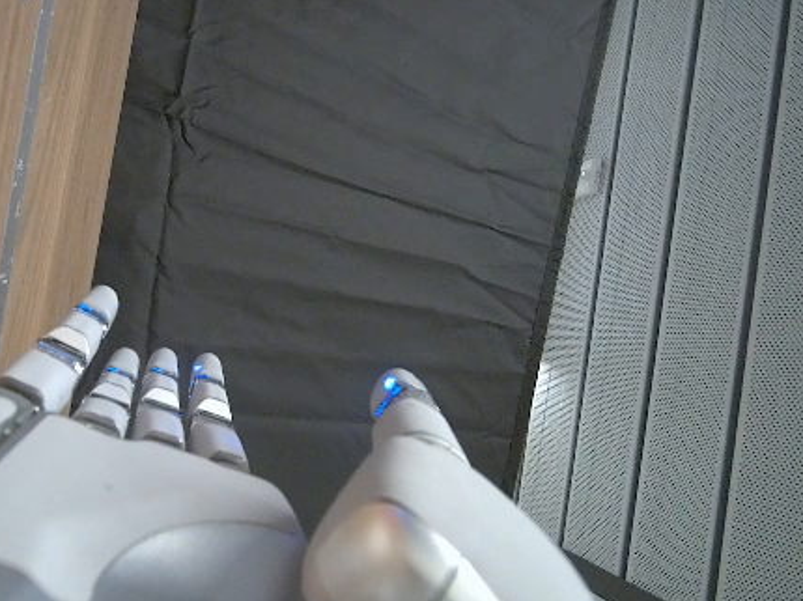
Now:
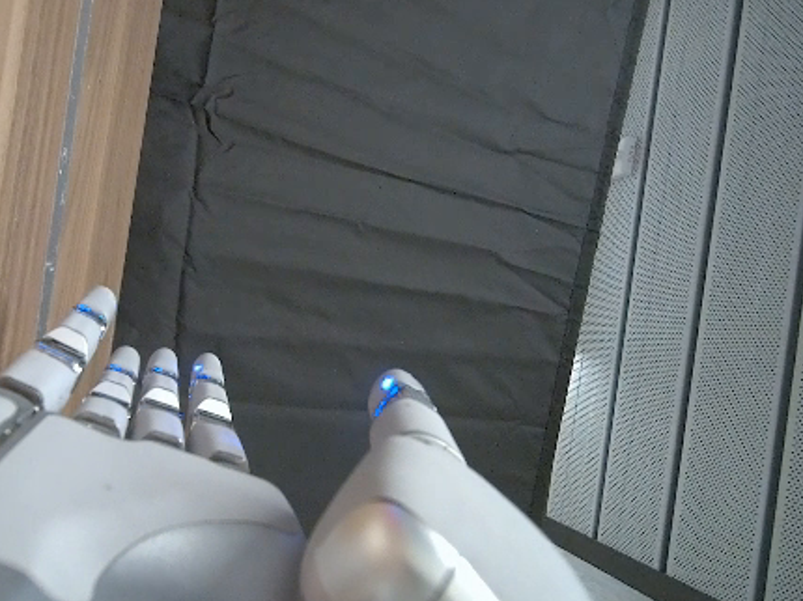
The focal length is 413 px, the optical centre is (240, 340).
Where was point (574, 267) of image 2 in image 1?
[538, 283]
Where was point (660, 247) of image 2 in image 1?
[622, 264]
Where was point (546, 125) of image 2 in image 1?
[513, 146]
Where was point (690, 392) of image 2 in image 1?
[649, 402]
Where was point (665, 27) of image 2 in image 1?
[629, 55]
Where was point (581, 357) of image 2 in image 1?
[549, 369]
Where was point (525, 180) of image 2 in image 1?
[493, 198]
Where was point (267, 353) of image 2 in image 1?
[240, 363]
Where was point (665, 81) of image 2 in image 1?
[628, 106]
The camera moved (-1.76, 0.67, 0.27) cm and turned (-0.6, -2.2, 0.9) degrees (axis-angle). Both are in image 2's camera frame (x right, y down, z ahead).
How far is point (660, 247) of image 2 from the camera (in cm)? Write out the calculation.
In image 1: (622, 264)
Lens distortion: small
With the camera's turn undone = (622, 264) rotated by (0.6, 2.2, -0.9) degrees = (652, 250)
Shift in x = 652 - 660 = -8 px, too small to triangulate
Depth by eye ≈ 131.8 cm
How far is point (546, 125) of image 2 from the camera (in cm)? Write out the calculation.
In image 1: (513, 146)
Lens distortion: small, but non-square pixels can throw off triangulation
Depth by eye ≈ 75.6 cm
